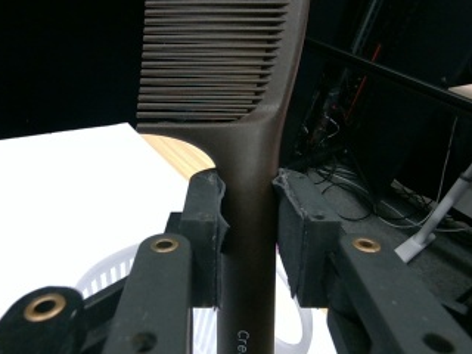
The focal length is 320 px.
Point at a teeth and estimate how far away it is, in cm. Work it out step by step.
Location: (211, 39)
Opposite edges: (143, 60), (273, 60)
Size in the image = 273 − 143 = 130 px
Physical size ≈ 3.6 cm
Depth = focal length × physical size ÷ size in the image = 320 × 3.6 ÷ 130 = 8.9 cm
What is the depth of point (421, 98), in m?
0.839
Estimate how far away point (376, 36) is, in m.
1.702
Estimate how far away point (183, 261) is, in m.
0.062
